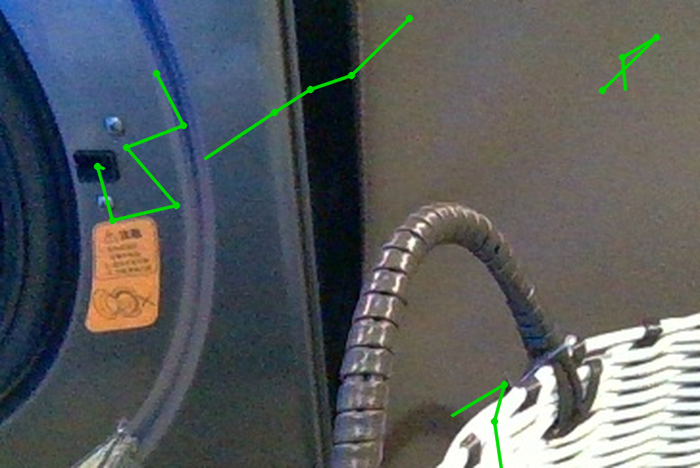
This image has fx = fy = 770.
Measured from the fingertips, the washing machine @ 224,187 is 257 mm away.
